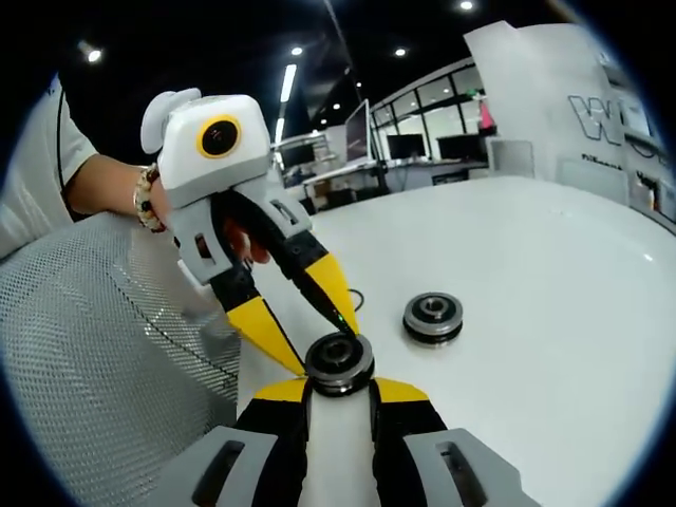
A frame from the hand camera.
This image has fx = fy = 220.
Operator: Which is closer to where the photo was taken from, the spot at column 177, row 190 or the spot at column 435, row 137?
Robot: The spot at column 177, row 190
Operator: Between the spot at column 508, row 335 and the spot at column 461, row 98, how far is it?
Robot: 3.831 m
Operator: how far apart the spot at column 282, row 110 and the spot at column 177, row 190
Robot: 4.558 m
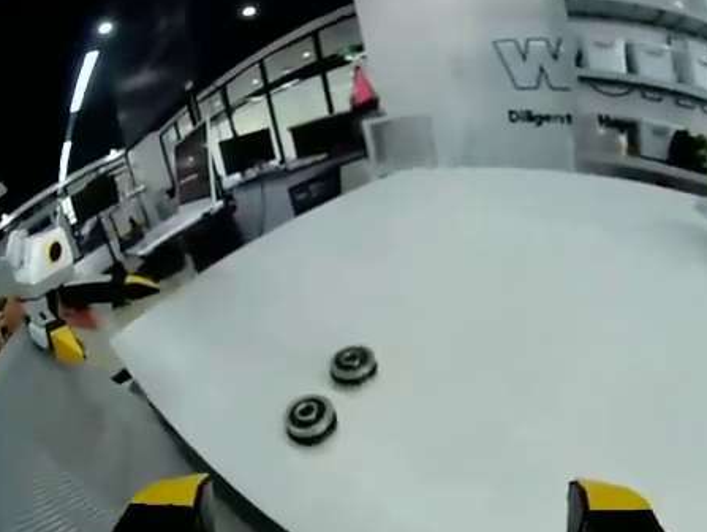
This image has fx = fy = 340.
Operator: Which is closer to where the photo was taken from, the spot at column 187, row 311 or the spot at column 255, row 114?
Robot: The spot at column 187, row 311
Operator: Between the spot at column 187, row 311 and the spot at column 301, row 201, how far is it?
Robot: 1.955 m
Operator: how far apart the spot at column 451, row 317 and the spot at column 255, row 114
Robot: 4.600 m
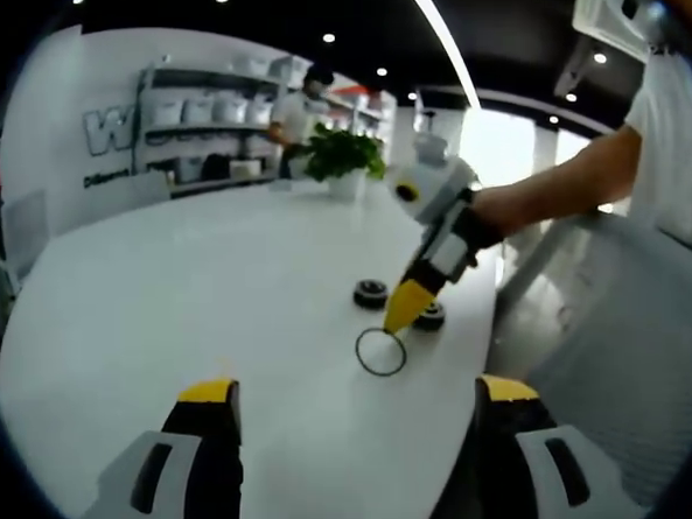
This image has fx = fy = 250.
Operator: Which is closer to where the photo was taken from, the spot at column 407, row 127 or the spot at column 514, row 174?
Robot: The spot at column 514, row 174
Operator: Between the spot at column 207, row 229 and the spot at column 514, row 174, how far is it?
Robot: 5.462 m
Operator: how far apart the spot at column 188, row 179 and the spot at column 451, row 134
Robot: 5.082 m
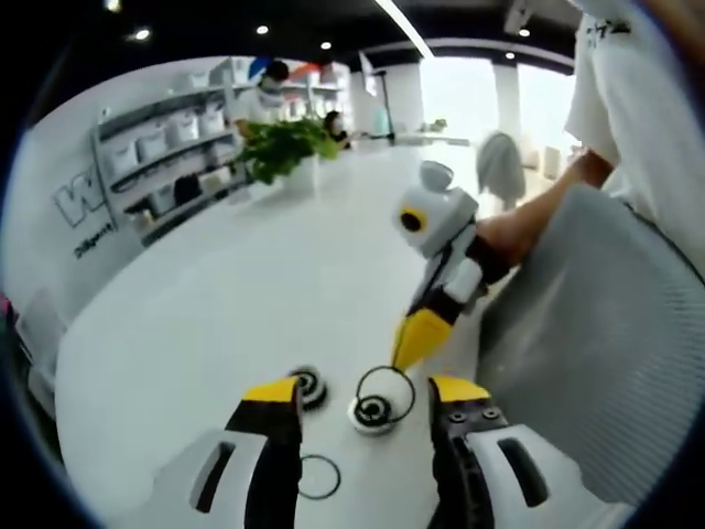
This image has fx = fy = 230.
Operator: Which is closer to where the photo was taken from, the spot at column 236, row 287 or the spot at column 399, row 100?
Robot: The spot at column 236, row 287
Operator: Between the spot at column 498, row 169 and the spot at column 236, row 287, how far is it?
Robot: 0.942 m
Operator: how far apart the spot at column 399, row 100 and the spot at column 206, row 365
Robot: 5.631 m
